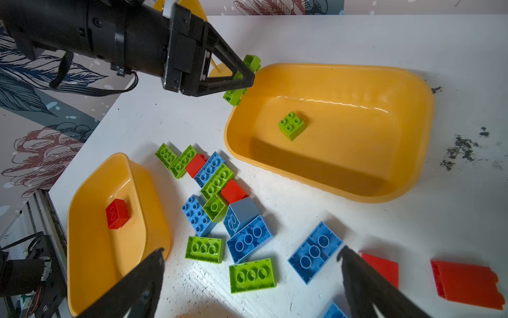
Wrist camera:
Viewed from the camera, which direction does the blue brick at column 321, row 244 move if it trades places with the blue lego at column 202, row 223: left or right? Answer in JSON.
Answer:
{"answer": "left"}
In a left-right flipped copy of this picture, which side would the blue brick at column 321, row 244 be on relative to the blue lego at column 202, row 223, right or left? Answer in JSON.
Answer:
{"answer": "left"}
Which is nearer to bumping into the top border of the picture: the blue lego at column 202, row 223 or the green lego at column 251, row 276? Answer in JSON.
Answer:
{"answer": "the blue lego"}
